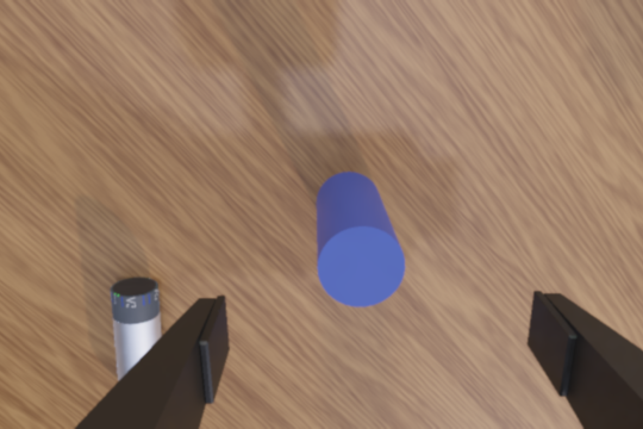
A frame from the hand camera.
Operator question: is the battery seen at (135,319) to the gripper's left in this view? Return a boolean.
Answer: True
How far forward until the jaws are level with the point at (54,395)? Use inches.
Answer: Projected onto the approach axis, the distance from the fingertips to the point at (54,395) comes to 4.9 in.
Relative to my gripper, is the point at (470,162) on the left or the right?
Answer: The point at (470,162) is positioned to the gripper's right.
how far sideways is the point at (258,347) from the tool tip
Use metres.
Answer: The horizontal offset in the image from the tool tip to the point at (258,347) is 0.049 m left.
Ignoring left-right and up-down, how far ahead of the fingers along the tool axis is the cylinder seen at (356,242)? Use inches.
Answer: To be level with the cylinder seen at (356,242), the gripper must still advance 2.2 in.
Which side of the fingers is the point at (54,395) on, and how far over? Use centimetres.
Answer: The lateral shift required before the jaws line up with the point at (54,395) is 15.6 cm left.
